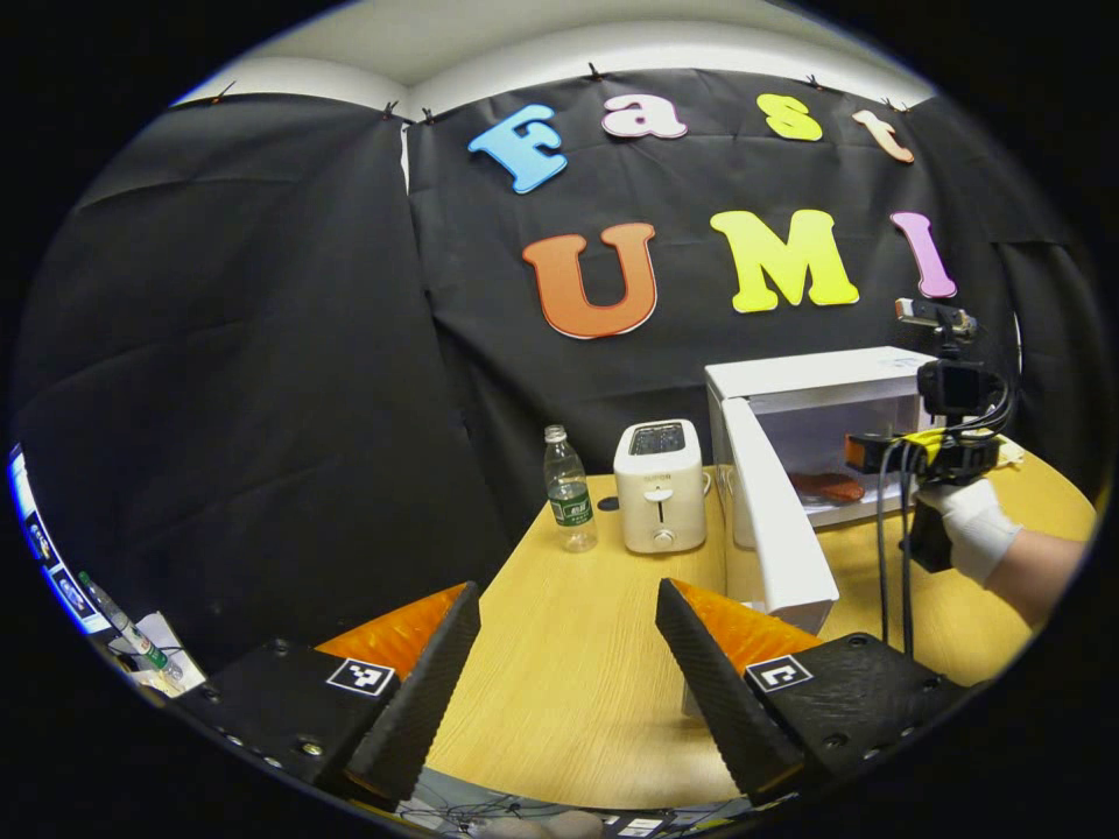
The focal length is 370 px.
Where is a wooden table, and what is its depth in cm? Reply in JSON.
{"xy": [579, 699], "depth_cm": 25.9}
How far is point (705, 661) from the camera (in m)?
0.084
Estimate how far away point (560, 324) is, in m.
0.815
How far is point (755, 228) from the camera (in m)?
0.701
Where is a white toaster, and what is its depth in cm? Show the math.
Position in the image: (660, 486)
Edges: (617, 493), (707, 482)
Span in the image = sqrt((707 - 617)**2 + (493 - 482)**2) = 91 px
True span ~ 12.0 cm
Distance from the camera = focal length * true span / span in the image = 370 * 12.0 / 91 = 48.8 cm
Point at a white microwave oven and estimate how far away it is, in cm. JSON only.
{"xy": [822, 375], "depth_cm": 41.3}
